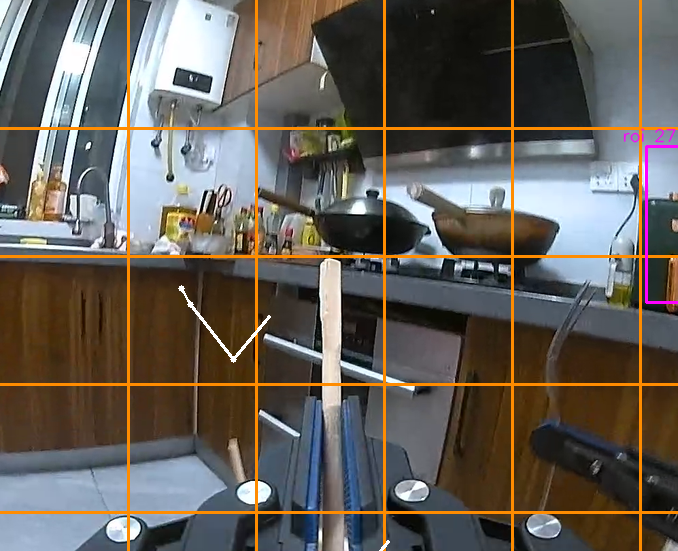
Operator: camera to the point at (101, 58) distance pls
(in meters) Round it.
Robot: 1.7 m from the camera.
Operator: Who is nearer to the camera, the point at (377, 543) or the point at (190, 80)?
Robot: The nearer one is the point at (377, 543).
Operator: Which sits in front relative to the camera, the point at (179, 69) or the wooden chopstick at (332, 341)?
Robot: The wooden chopstick at (332, 341) sits closer.
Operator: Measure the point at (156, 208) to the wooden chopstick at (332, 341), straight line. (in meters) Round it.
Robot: Just about 1.9 m.
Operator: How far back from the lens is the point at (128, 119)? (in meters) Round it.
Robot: It's 1.8 m away.
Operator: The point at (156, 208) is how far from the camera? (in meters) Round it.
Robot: The point at (156, 208) sits about 1.8 m away.
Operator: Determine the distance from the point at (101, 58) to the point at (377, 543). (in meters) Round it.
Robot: roughly 2.3 m
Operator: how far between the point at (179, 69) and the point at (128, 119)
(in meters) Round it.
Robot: Just about 0.4 m.
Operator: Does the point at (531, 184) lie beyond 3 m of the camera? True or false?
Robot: False
